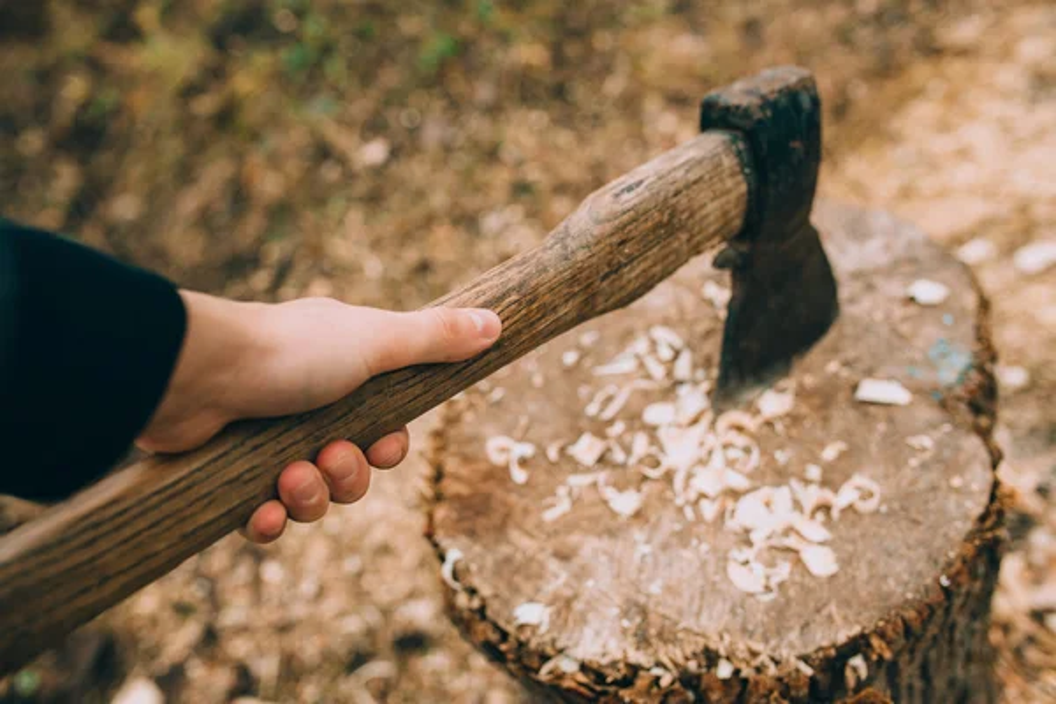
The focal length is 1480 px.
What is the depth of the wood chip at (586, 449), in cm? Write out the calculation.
Opposite edges: (600, 438), (579, 464)
Physical span ≈ 1.6 cm
Apparent span = √((600 - 579)² + (464 - 438)²) = 33 px
Depth = focal length × physical span / apparent span = 1480 × 1.6 / 33 = 71.8 cm
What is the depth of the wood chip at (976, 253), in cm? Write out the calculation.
Opposite edges: (956, 251), (996, 251)
Physical span ≈ 2.8 cm
Apparent span = 996 - 956 = 40 px
Depth = focal length × physical span / apparent span = 1480 × 2.8 / 40 = 103.6 cm
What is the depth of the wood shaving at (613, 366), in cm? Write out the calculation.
Opposite edges: (594, 369), (637, 364)
Physical span ≈ 2.2 cm
Apparent span = √((637 - 594)² + (369 - 364)²) = 43 px
Depth = focal length × physical span / apparent span = 1480 × 2.2 / 43 = 75.7 cm
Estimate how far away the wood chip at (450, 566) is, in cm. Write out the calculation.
Opposite edges: (455, 548), (453, 589)
Physical span ≈ 1.9 cm
Apparent span = √((455 - 453)² + (589 - 548)²) = 41 px
Depth = focal length × physical span / apparent span = 1480 × 1.9 / 41 = 68.6 cm
